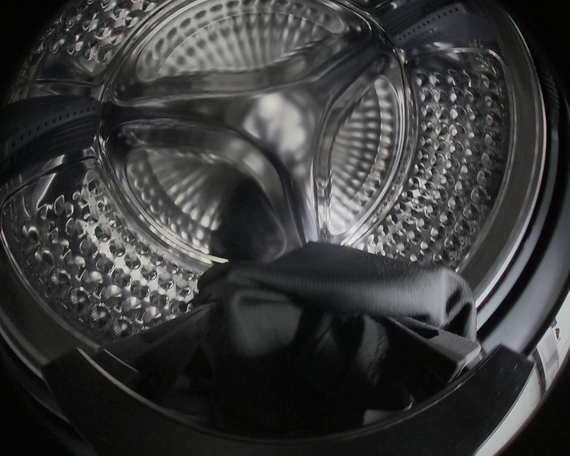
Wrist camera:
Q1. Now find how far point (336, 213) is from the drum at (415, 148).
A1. I get 7.7 inches.

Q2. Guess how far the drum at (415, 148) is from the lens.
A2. Roughly 8.1 inches.

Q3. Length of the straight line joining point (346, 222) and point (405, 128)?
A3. Straight line: 8.6 inches.

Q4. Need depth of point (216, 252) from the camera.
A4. Point (216, 252) sits about 10.2 inches away.

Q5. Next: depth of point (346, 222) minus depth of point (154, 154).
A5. 5.3 inches behind.

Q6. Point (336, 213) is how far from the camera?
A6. 10.7 inches from the camera.

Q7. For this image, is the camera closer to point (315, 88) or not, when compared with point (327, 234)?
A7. yep

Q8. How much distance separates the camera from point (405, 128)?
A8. About 8.3 inches.

